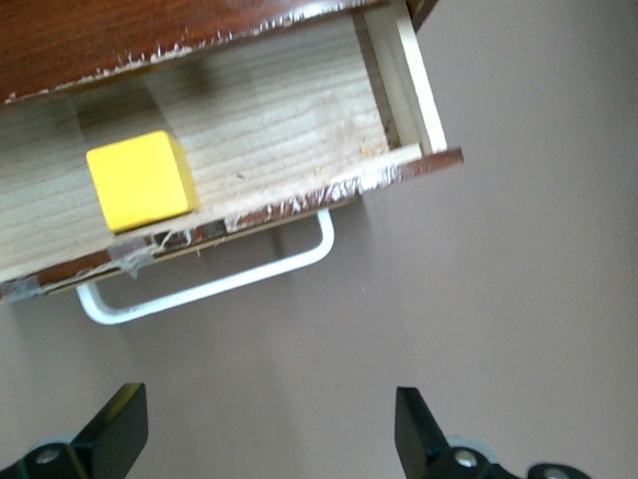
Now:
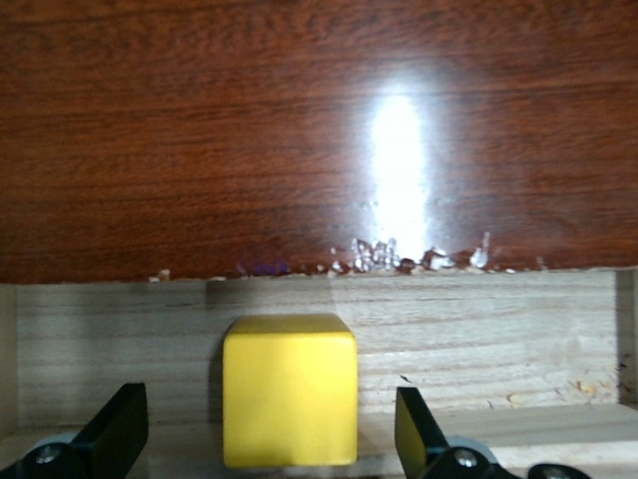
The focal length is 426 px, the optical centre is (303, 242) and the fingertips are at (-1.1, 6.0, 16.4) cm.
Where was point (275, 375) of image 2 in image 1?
[122, 166]
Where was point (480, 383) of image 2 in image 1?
[292, 166]
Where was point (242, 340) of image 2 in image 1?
[96, 150]
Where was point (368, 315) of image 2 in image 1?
[203, 140]
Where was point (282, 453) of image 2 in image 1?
[141, 211]
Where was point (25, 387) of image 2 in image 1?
out of view
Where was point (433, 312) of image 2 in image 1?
[246, 127]
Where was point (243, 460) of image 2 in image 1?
[119, 222]
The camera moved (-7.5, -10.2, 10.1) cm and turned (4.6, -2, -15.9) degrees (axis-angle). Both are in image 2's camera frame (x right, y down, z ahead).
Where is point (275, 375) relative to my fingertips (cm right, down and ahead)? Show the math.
Same point in image 1: (122, 166)
Lens distortion: small
Without the rotation = (122, 166) rotated by (-4.6, 2, 15.9) degrees = (164, 158)
Parallax in y = 158 - 375 = -217 px
Pixels from centre = 158 - 242 = -84 px
Depth = (focal length × move down - pixels from centre × move ahead) / parallax = (426 × (-10.2) - (-84) × 10.1) / (-217) = (-4345.2 - (-848.4)) / (-217) = -3496.8 / (-217) = 16.1 cm
Right of the camera = (x - centre x) × depth / focal length = (275 - 303) × 16.1 / 426 = -1.1 cm
Down from the camera = (y - centre y) × depth / focal length = (375 - 242) × 16.1 / 426 = 5.0 cm
Offset = (right, down, depth) - fingertips = (-1.1, 5.0, 16.1) - (-1.1, 6.0, 16.4) = (0.0, -1.0, -0.3) cm
Between the fingers? yes
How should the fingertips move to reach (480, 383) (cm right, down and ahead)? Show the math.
Same point in image 1: (292, 166)
Lens distortion: small
Without the rotation = (292, 166) rotated by (-4.6, 2, 15.9) degrees = (323, 202)
Parallax in y = 202 - 383 = -181 px
Pixels from centre = 202 - 242 = -40 px
Depth = (focal length × move down - pixels from centre × move ahead) / parallax = (426 × (-10.2) - (-40) × 10.1) / (-181) = (-4345.2 - (-404)) / (-181) = -3941.2 / (-181) = 21.8 cm
Right of the camera ≈ 9.2 cm
Down from the camera ≈ 7.3 cm
Offset = (right, down, depth) - fingertips = (9.2, 7.3, 21.8) - (-1.1, 6.0, 16.4) = (10.3, 1.3, 5.4) cm
Between the fingers? no
